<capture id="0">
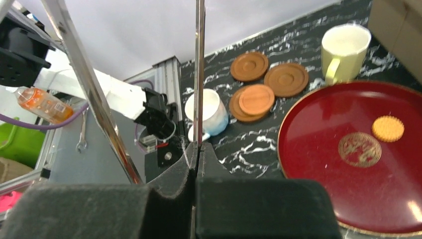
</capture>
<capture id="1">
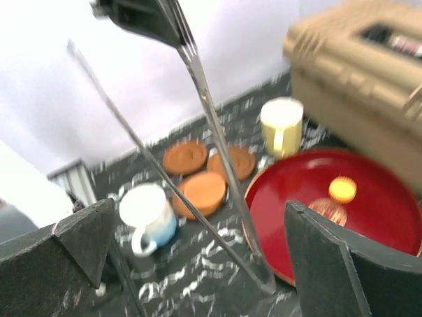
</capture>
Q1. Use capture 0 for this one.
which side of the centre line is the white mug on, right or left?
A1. right

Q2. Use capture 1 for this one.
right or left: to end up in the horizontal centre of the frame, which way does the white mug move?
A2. right

